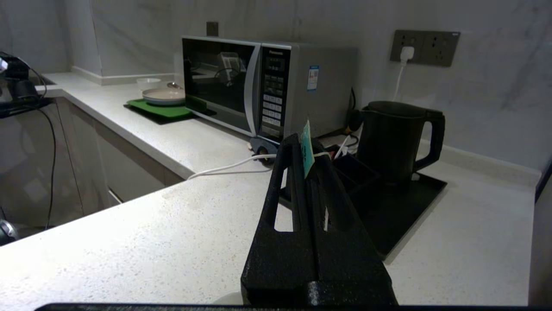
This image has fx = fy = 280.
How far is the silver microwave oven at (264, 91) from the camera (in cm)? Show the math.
Actual size ≈ 24.1 cm
Endpoints: (261, 137), (268, 42)
Apparent size = √((268 − 261)² + (137 − 42)²) = 95 px
Distance from the camera = focal length × actual size ÷ apparent size = 280 × 24.1 ÷ 95 = 71.0 cm
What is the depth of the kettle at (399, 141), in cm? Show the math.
Actual size ≈ 17.6 cm
Endpoints: (395, 185), (404, 103)
Apparent size = √((404 − 395)² + (185 − 103)²) = 82 px
Distance from the camera = focal length × actual size ÷ apparent size = 280 × 17.6 ÷ 82 = 60.1 cm
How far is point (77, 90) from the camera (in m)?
1.311
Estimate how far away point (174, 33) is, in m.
1.535
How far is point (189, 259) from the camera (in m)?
0.414
